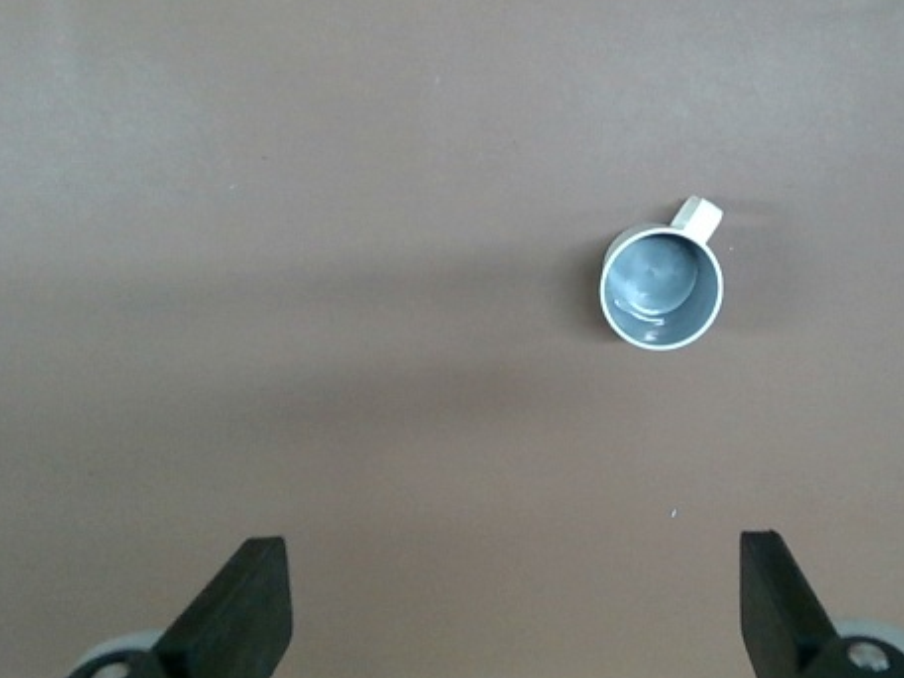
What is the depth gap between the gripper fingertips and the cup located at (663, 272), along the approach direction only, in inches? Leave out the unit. 17.3
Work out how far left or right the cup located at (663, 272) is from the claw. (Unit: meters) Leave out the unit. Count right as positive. 0.089
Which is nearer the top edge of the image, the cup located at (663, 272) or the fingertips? the cup located at (663, 272)
